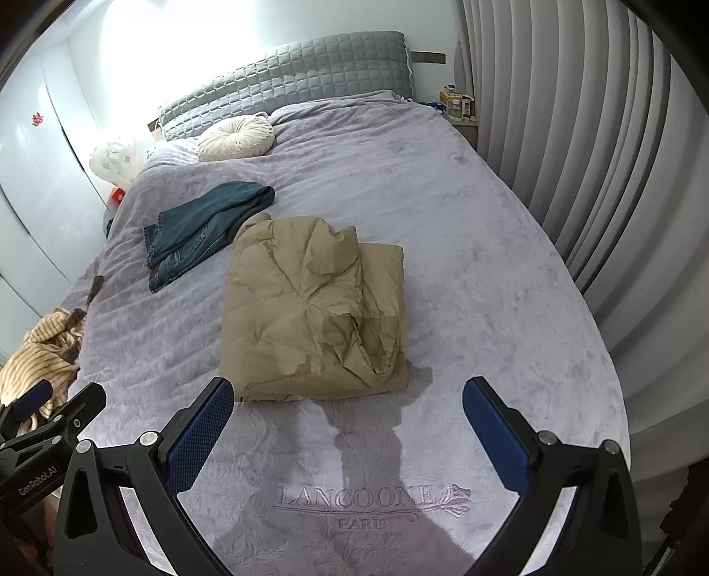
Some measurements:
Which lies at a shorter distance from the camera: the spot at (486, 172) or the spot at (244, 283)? The spot at (244, 283).
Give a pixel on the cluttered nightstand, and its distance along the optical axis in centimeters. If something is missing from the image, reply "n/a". (459, 106), 120.1 cm
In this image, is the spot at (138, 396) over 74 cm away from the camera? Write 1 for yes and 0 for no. 0
